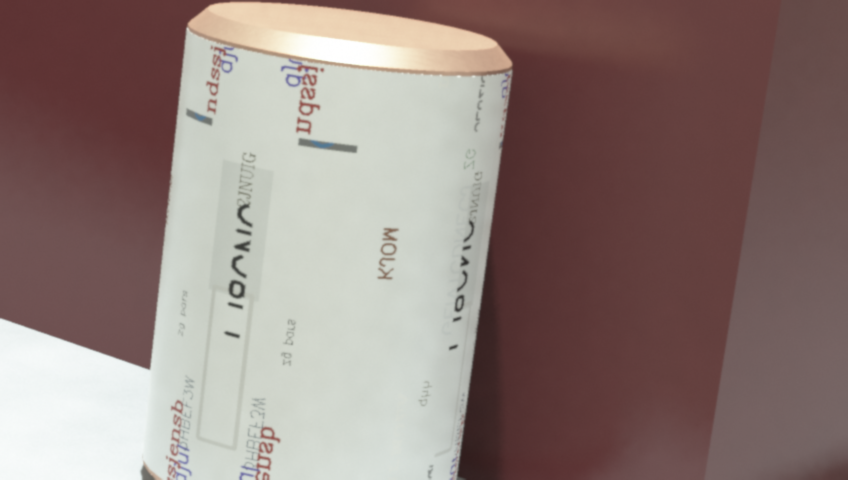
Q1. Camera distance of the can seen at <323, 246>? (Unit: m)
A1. 0.470

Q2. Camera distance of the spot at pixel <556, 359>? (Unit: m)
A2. 0.523

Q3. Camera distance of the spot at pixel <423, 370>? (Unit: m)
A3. 0.486

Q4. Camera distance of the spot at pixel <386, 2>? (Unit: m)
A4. 0.543

